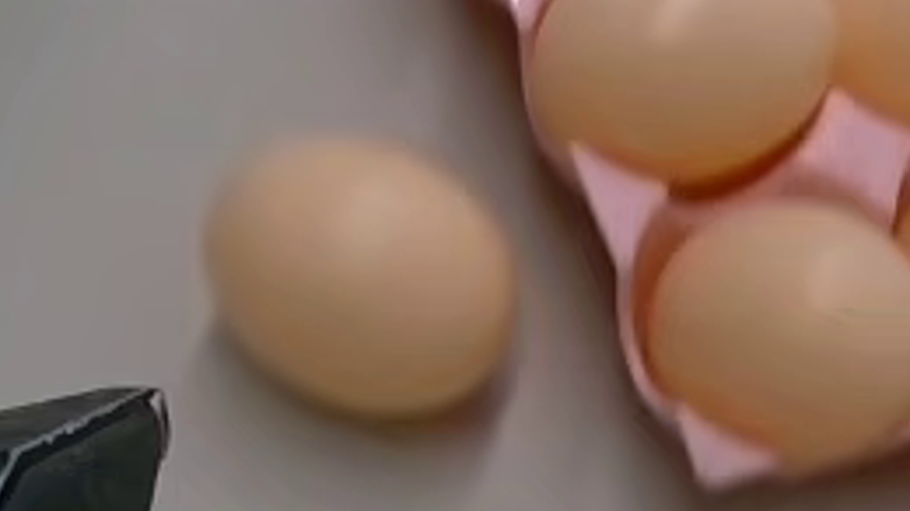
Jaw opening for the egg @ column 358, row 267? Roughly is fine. 5cm
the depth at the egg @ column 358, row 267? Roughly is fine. 20cm
